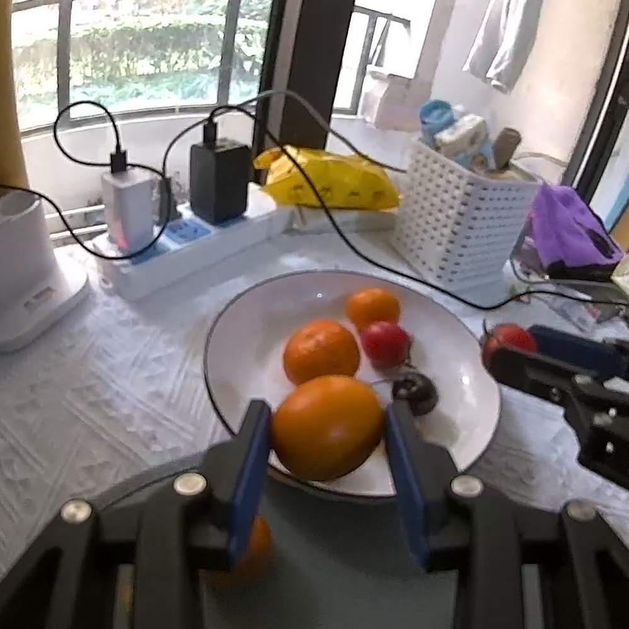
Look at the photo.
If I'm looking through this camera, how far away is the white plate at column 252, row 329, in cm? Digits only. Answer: 24.5
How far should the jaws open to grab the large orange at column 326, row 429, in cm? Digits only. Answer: 3.4
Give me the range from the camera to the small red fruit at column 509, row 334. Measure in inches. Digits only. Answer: 6.7
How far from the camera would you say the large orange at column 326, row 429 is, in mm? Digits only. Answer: 106
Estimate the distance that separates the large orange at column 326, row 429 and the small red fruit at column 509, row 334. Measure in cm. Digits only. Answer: 11.0
